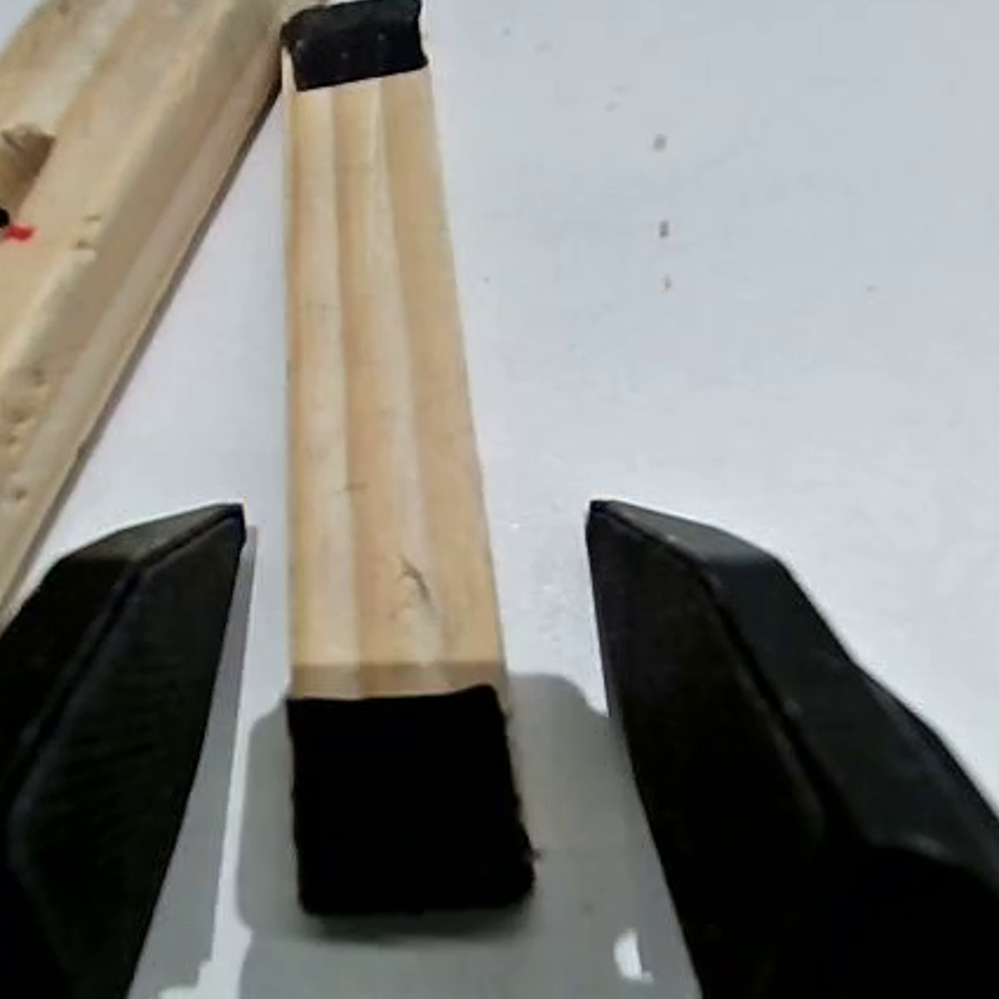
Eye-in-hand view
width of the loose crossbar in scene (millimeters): 25
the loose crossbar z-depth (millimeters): 100
